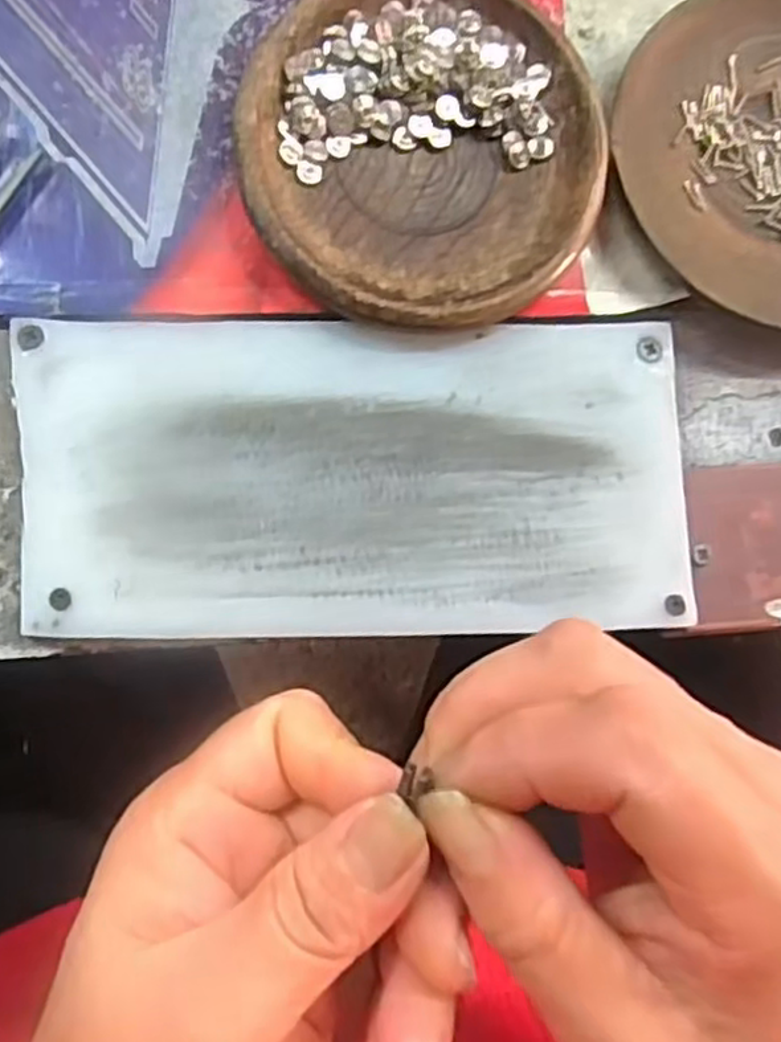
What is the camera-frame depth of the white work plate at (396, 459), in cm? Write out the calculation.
Edges: (21, 481), (685, 481)
Real size across the line of sight ~ 19.8 cm
Apparent size = 685 - 21 = 664 px
Focal length ~ 850 px
Distance from the camera = focal length * real size / apparent size = 850 * 19.8 / 664 = 25.3 cm
